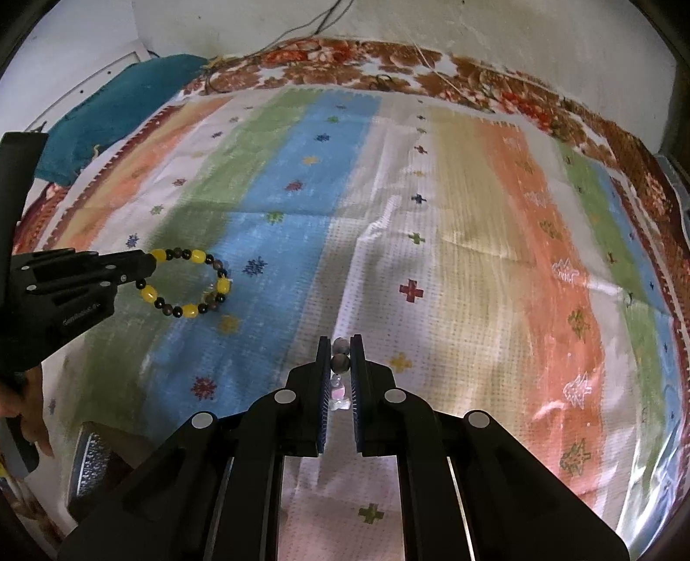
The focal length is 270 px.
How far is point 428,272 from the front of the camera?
22.1cm

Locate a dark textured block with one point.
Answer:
(91, 458)

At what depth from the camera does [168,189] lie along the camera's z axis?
1.000 ft

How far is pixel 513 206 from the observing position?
0.904ft

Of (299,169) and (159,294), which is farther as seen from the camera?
(299,169)

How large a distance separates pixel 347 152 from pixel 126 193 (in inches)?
14.10

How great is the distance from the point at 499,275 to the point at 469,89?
1.785ft

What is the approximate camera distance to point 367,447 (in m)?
0.07

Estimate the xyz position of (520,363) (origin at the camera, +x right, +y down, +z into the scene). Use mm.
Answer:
(145, 69, 180)

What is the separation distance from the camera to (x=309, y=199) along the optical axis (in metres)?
0.28

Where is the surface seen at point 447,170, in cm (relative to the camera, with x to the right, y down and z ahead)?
(13.1, -14.1, 30.6)

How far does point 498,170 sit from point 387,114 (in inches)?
8.22

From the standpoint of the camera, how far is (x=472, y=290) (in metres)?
0.21

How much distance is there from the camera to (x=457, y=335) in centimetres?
19.4

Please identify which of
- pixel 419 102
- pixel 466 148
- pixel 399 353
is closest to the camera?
pixel 399 353

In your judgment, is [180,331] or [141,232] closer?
[180,331]

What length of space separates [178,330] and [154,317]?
0.04 metres

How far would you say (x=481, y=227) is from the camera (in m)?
0.25
